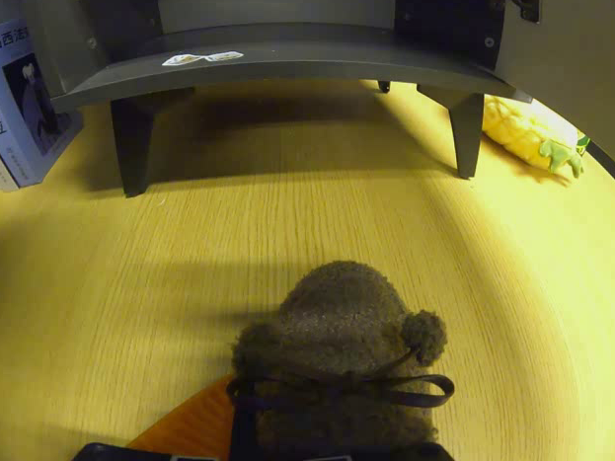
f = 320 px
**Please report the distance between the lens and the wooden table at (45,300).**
Roughly 18.3 cm.

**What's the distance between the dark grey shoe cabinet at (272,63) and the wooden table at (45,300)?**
Roughly 26.0 cm.

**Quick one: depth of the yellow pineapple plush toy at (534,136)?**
Roughly 29.0 cm.

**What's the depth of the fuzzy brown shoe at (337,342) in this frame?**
Roughly 11.6 cm.

